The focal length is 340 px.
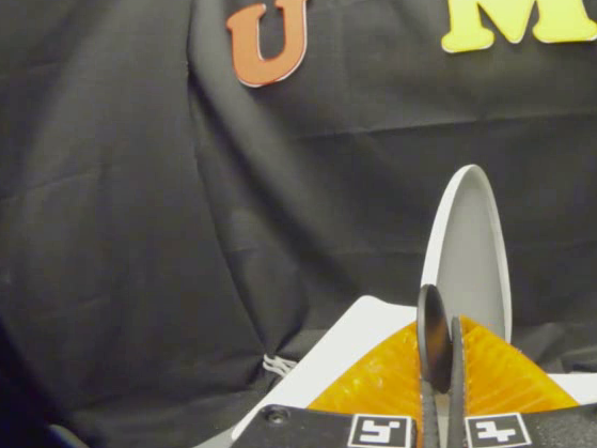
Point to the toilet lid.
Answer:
(470, 245)

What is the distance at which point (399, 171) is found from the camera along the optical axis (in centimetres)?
88.3

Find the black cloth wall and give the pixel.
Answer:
(106, 224)

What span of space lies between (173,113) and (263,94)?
32.4 centimetres

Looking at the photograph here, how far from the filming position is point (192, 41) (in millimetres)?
980

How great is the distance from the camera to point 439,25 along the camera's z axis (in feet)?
2.153

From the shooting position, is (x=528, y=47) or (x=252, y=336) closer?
(x=528, y=47)

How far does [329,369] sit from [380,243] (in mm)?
668

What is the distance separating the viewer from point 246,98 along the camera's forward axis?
1.038 meters

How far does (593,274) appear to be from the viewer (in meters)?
0.700

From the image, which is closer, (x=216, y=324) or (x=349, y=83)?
(x=349, y=83)

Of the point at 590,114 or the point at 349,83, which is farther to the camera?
the point at 349,83

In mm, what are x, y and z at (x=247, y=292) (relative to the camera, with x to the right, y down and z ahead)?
(-218, 299, 1321)

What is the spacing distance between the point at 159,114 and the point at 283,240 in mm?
641

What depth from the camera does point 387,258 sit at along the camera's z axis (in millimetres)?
1025

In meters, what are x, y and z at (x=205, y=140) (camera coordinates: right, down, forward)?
(-0.347, -0.307, 1.151)

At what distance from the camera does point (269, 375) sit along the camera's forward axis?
1.351 metres

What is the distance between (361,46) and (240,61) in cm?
40.5

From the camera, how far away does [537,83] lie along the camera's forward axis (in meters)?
0.593
